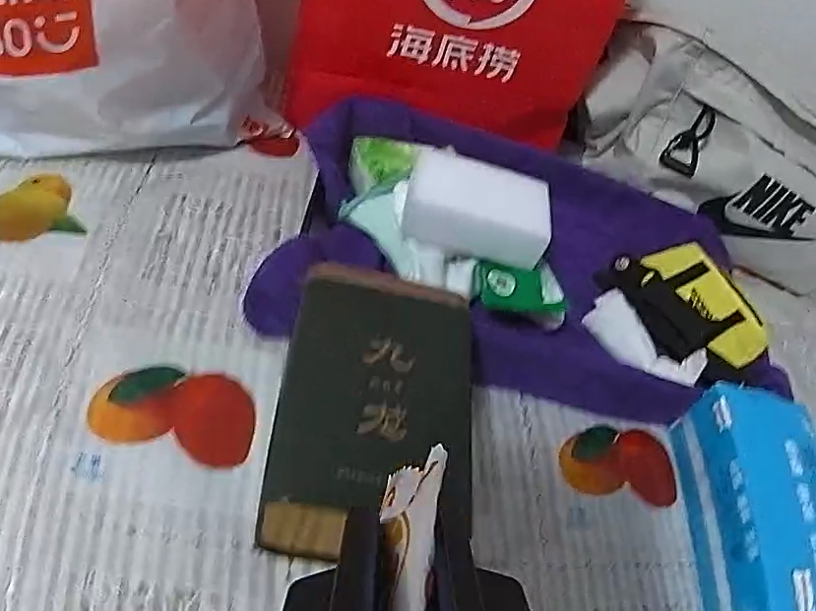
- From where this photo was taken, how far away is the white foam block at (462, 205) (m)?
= 0.317
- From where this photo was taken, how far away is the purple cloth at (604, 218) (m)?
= 0.465
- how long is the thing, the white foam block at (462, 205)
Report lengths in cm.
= 8.3
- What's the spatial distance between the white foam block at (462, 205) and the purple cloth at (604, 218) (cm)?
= 20.3
